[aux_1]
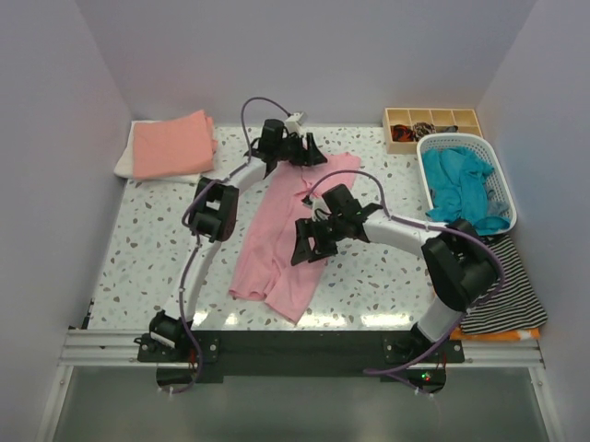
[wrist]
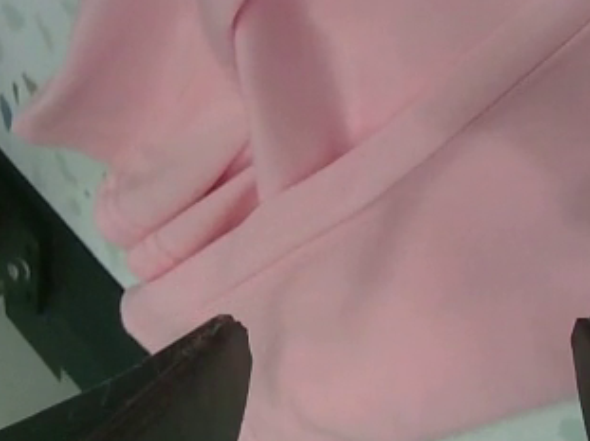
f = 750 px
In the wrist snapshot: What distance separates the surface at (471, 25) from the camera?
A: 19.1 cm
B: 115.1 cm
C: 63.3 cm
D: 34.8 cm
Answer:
A
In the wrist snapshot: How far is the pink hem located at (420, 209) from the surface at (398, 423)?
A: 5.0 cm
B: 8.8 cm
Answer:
B
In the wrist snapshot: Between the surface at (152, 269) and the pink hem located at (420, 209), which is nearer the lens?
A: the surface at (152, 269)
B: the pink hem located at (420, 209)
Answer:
B
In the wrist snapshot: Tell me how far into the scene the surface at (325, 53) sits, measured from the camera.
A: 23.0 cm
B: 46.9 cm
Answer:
A
